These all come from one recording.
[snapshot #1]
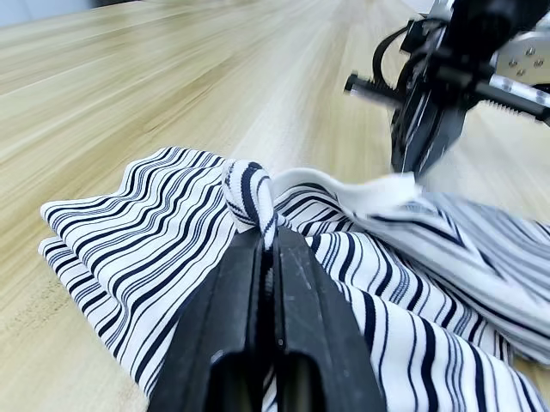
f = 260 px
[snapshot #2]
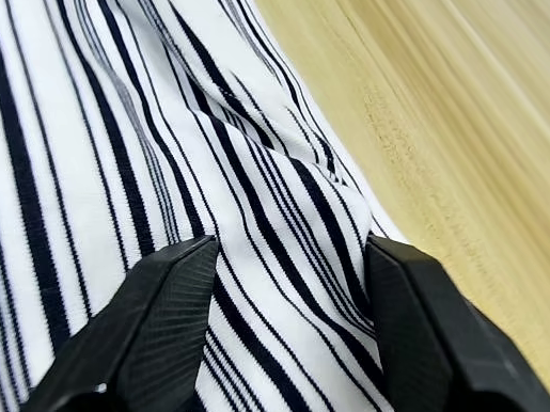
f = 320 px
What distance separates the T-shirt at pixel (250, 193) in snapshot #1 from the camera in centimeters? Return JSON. {"result_cm": 8.6}
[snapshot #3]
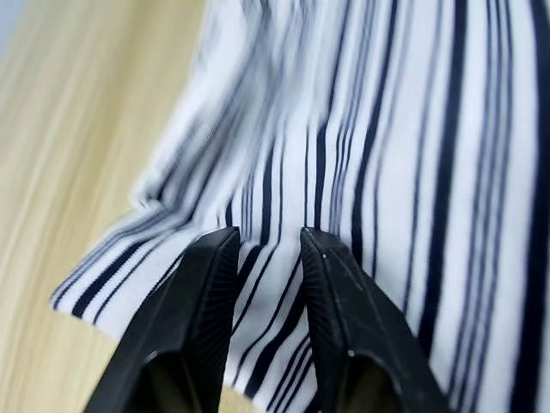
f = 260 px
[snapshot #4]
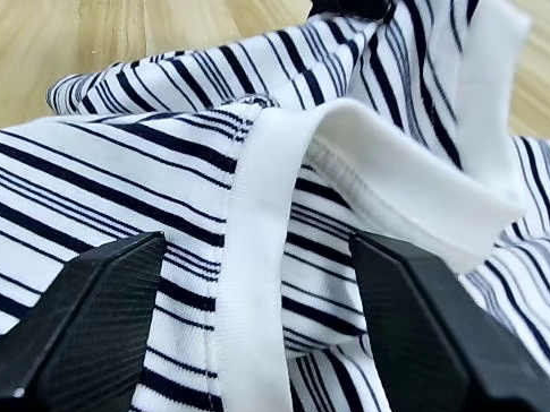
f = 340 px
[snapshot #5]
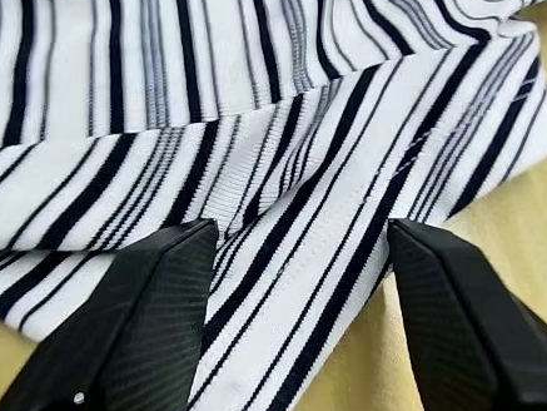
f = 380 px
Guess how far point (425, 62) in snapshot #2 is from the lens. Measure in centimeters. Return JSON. {"result_cm": 20.5}
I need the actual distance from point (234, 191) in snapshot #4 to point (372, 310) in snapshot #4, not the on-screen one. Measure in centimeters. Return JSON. {"result_cm": 5.1}
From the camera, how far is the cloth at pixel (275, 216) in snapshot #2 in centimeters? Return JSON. {"result_cm": 10.4}
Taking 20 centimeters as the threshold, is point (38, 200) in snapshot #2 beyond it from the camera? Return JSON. {"result": false}
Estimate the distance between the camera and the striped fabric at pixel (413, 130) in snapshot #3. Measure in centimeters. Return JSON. {"result_cm": 9.3}
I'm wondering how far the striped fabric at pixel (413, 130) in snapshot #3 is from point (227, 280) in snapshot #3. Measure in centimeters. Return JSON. {"result_cm": 8.2}
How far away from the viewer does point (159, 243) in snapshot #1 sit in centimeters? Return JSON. {"result_cm": 16.1}
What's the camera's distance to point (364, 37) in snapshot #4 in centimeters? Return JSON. {"result_cm": 11.6}
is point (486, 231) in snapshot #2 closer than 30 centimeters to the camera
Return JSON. {"result": true}
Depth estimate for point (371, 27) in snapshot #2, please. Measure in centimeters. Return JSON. {"result_cm": 20.0}
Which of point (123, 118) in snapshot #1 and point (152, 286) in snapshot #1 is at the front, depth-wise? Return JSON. {"result": "point (152, 286) in snapshot #1"}
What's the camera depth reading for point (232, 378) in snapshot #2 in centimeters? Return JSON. {"result_cm": 8.3}
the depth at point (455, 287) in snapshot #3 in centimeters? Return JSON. {"result_cm": 7.2}
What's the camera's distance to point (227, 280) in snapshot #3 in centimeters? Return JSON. {"result_cm": 7.7}
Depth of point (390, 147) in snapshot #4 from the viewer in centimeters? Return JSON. {"result_cm": 10.3}
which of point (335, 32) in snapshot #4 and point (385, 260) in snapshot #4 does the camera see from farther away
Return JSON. {"result": "point (335, 32) in snapshot #4"}
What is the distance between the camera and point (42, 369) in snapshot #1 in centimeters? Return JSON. {"result_cm": 11.6}
